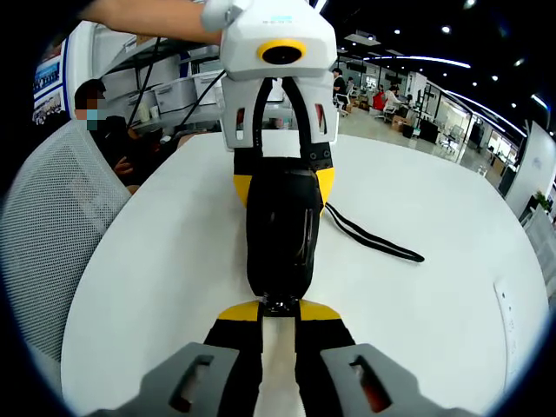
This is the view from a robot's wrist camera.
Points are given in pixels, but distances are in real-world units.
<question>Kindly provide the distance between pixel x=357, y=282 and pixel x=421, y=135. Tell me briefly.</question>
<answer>roughly 5.09 m</answer>
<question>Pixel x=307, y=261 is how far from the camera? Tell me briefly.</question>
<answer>The camera is 0.10 m from pixel x=307, y=261.</answer>
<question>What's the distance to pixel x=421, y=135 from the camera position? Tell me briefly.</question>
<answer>Around 3.27 m.</answer>
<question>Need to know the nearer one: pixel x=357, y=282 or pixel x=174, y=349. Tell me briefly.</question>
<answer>Pixel x=174, y=349 is in front.</answer>
